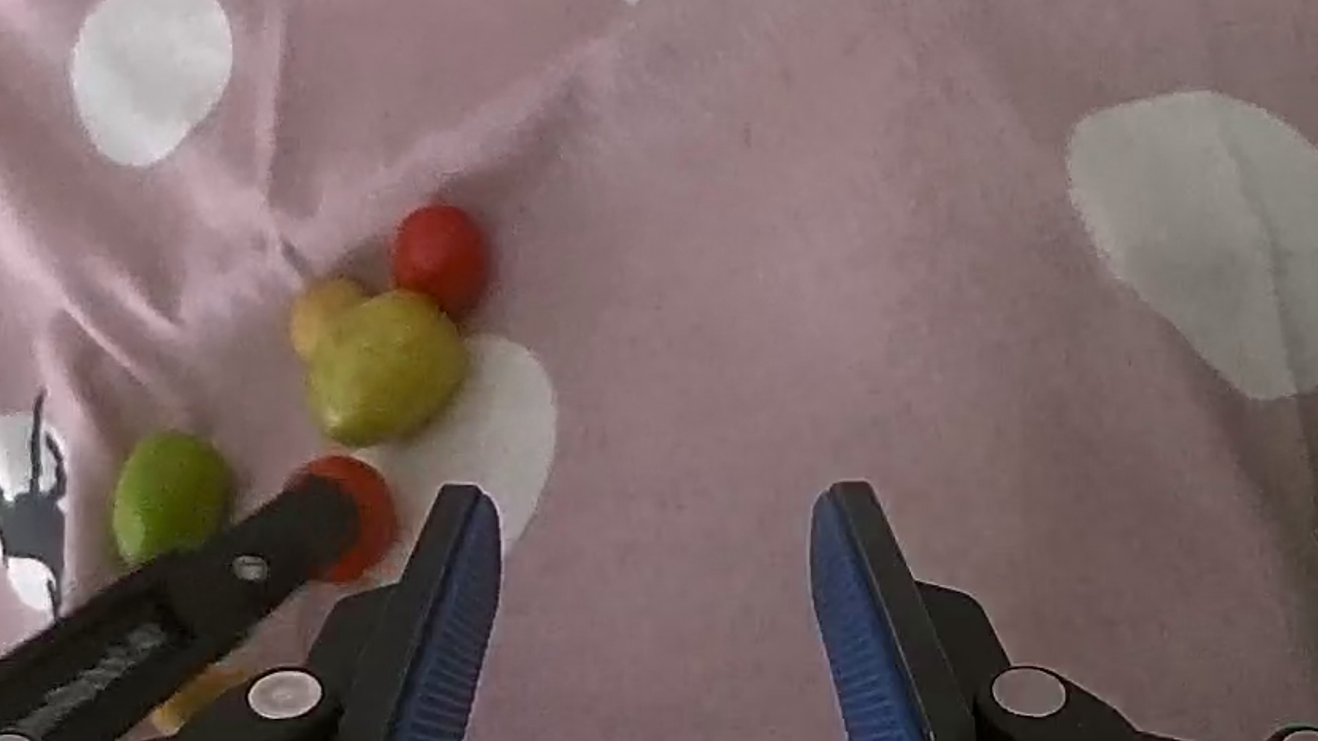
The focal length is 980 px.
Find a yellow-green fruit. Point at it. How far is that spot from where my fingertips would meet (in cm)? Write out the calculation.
Where the fingertips would meet: at (669, 525), depth ~ 12.9 cm
Yellow-green fruit: at (387, 369), depth ~ 23.0 cm
Forward = object depth - fingertip depth = 23.0 - 12.9 = 10.1 cm
Right of the fingertips ~ -6.7 cm
Down from the fingertips ~ -0.9 cm
Straight-line distance = sqrt(forward**2 + right**2 + down**2) = sqrt(10.1**2 + (-6.7)**2 + (-0.9)**2) = 12.2 cm
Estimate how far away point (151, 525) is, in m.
0.247
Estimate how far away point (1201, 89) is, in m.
0.176
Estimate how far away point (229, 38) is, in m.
0.305
